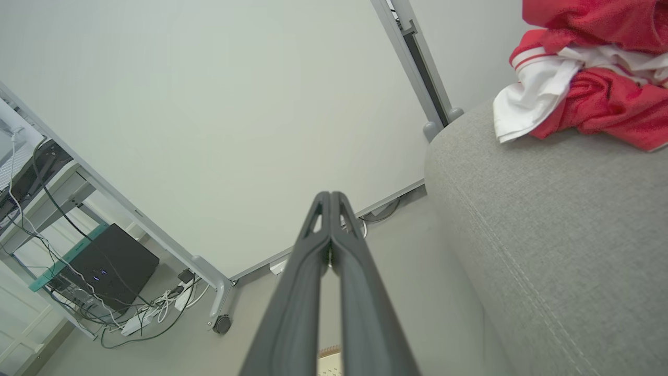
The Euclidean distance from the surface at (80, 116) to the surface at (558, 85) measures 42 inches.
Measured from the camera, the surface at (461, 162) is 14 inches away.
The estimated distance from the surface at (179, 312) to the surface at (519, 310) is 58 inches.
